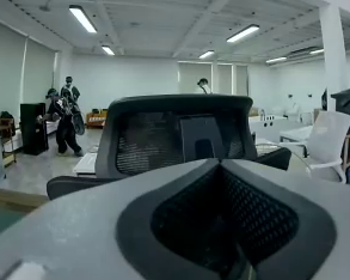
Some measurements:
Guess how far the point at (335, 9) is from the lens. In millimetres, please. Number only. 1447
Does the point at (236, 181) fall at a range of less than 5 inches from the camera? Yep
